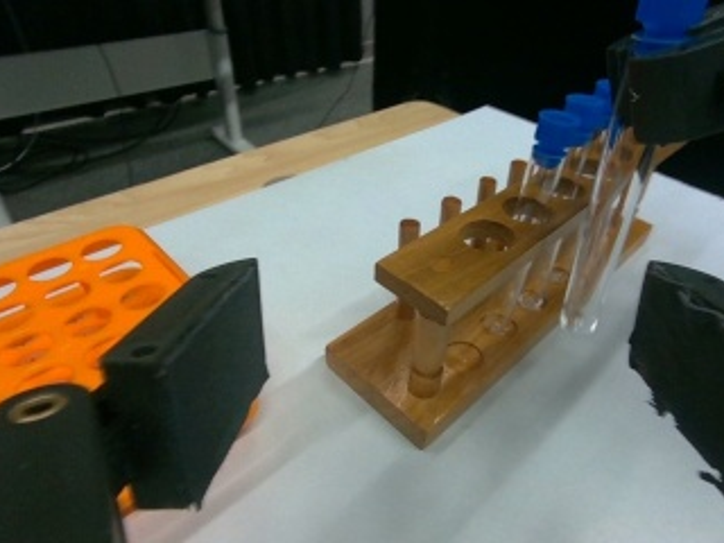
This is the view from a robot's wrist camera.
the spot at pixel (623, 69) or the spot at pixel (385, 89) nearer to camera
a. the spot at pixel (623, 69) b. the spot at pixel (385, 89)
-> a
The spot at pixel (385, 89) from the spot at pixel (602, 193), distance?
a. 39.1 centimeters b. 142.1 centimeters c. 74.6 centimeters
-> b
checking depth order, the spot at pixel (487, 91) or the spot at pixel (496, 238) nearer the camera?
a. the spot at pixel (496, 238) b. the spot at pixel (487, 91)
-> a
